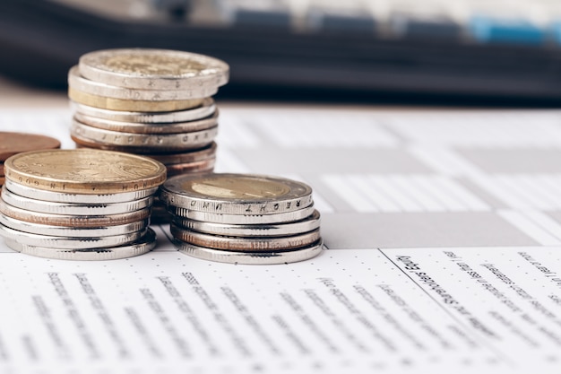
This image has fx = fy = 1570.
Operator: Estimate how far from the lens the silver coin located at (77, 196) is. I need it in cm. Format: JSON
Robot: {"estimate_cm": 25.3}
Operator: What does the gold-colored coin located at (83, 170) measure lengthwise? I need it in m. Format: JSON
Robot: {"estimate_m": 0.026}
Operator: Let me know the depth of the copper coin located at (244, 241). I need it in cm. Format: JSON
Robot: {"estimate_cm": 25.7}
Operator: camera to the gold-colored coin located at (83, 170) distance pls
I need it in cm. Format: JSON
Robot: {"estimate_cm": 26.1}
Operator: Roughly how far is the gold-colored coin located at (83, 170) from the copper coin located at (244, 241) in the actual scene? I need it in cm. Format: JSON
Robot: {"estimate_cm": 2.9}
